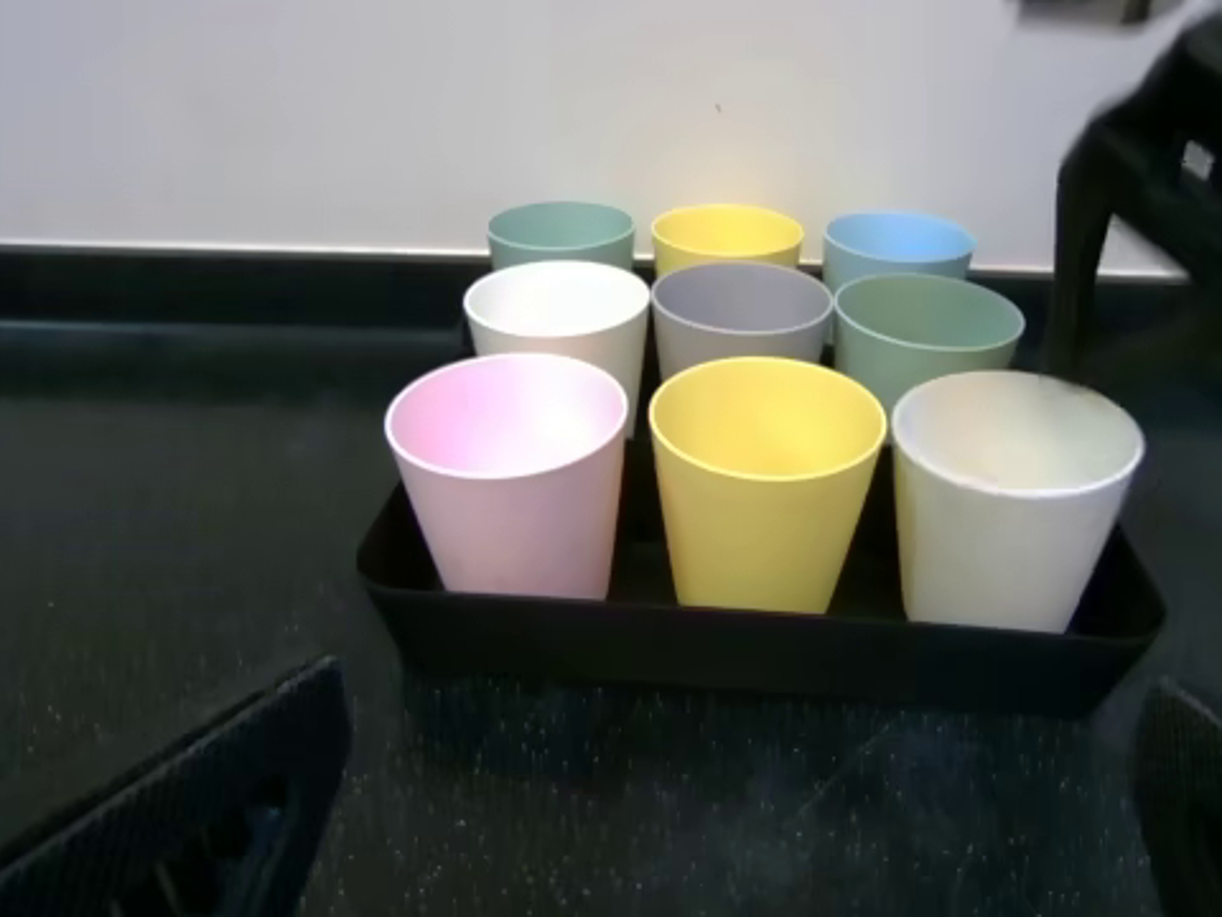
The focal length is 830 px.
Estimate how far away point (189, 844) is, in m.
0.071
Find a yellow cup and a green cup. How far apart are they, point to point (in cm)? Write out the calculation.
Yellow cup: at (767, 424), depth ≈ 29.7 cm
Green cup: at (902, 304), depth ≈ 37.3 cm
Offset in the image plane ≈ 8.9 cm
Depth offset = 37.3 − 29.7 = 7.6 cm
Distance = √(offset in the image plane² + depth offset²) = √(8.9² + 7.6²) = 11.7 cm
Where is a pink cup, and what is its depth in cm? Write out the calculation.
Pixel: (505, 421)
Opposite edges: (497, 591), (509, 354)
Span in the image = √((509 − 497)² + (591 − 354)²) = 237 px
True span ≈ 8.0 cm
Distance from the camera = focal length × true span / span in the image = 830 × 8.0 / 237 = 28.0 cm
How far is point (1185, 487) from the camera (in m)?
0.391
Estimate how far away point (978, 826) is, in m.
0.243
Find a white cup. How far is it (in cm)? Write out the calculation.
Pixel: (1014, 444)
Opposite edges: (1018, 373), (1018, 627)
Span in the image = 627 − 373 = 254 px
True span ≈ 8.3 cm
Distance from the camera = focal length × true span / span in the image = 830 × 8.3 / 254 = 27.1 cm
